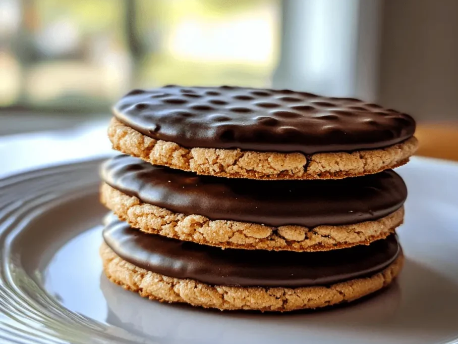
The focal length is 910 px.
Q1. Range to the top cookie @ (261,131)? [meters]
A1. 0.197 meters

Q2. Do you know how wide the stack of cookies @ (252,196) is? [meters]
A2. 0.069 meters

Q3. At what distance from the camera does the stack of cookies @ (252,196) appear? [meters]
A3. 0.202 meters

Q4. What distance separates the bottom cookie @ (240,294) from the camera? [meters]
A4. 0.205 meters

